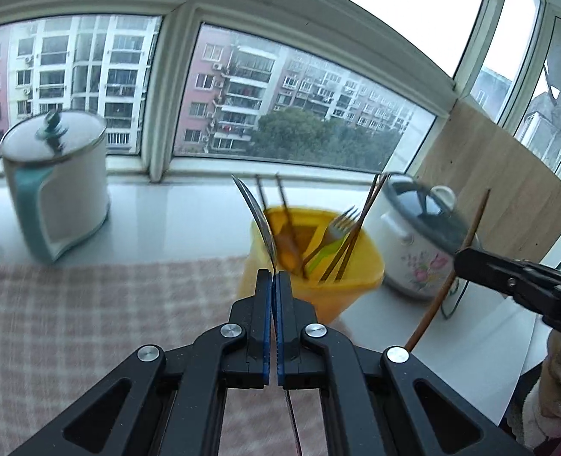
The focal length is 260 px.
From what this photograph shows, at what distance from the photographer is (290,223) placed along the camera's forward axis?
298 millimetres

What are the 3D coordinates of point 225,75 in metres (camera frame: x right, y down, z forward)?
(-0.105, -0.295, 0.445)

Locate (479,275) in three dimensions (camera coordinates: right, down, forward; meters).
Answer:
(0.113, 0.029, 0.117)

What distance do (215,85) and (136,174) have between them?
23.7 cm

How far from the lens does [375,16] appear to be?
1.463 ft

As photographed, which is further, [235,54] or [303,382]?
[235,54]

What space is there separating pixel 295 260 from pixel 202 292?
13.3cm

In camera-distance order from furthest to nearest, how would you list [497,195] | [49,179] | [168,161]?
1. [497,195]
2. [168,161]
3. [49,179]

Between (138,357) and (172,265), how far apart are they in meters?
0.31

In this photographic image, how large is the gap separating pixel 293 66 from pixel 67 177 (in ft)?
1.55

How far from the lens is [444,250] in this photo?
370mm

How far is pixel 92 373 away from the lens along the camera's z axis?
0.20 meters

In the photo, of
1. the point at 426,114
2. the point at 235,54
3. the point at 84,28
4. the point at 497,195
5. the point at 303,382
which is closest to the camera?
the point at 303,382

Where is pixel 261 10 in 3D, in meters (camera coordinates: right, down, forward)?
(-0.027, -0.348, 0.319)

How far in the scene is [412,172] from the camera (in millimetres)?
912

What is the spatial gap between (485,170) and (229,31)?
2.694ft

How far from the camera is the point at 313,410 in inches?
10.26

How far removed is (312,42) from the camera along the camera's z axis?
1.335 feet

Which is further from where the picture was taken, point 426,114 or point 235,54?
point 426,114

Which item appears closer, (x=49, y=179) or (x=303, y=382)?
(x=303, y=382)

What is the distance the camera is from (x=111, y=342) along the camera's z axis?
23.6cm

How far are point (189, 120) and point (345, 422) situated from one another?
54.5 centimetres

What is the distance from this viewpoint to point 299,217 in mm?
318
